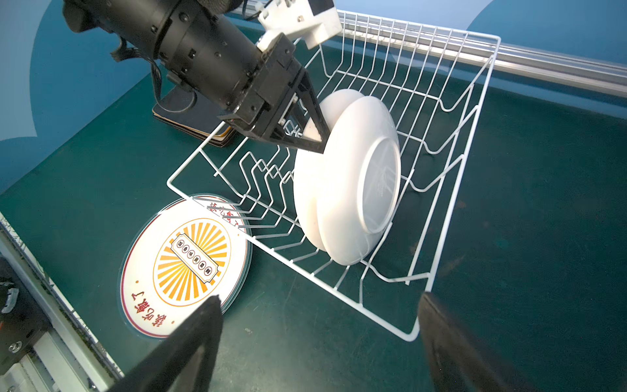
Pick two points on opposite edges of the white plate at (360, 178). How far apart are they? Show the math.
Real span ~ 18.6 cm
Edges: (345, 264), (373, 97)
Apparent span = sqrt((373 - 345)**2 + (264 - 97)**2) = 169 px
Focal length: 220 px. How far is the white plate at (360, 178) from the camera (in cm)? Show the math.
Distance = focal length * real span / apparent span = 220 * 18.6 / 169 = 24.2 cm
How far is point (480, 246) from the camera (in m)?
0.320
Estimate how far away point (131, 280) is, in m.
0.337
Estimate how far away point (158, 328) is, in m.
0.303
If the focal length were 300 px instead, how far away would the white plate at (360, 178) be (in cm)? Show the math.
Distance = focal length * real span / apparent span = 300 * 18.6 / 169 = 33.0 cm
